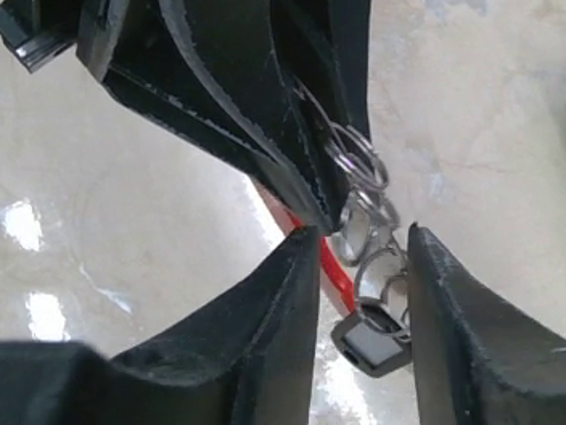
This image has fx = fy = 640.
1. Given 90 centimeters, is point x=39, y=239 nearer the camera than that? Yes or no?
yes
2. Report the depth value at point x=451, y=226.
43.6 centimeters
3. what is distance between point x=39, y=239 and point x=7, y=195
3.8 centimeters
4. Verify: point x=486, y=348 has smaller depth from the camera than point x=7, y=195. Yes or no?
yes
5. Can you tell me which is farther away, point x=155, y=264 or point x=319, y=92?
point x=155, y=264
